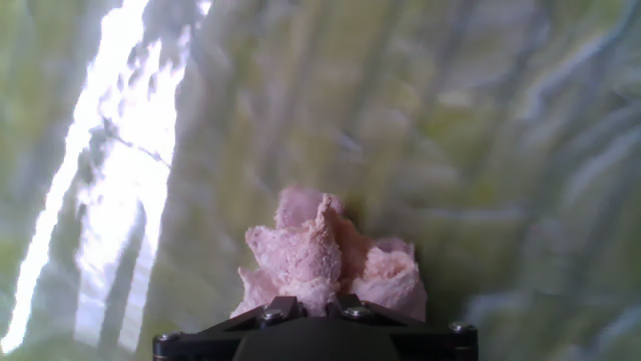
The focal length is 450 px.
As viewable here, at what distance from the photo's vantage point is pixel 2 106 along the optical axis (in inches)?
10.44
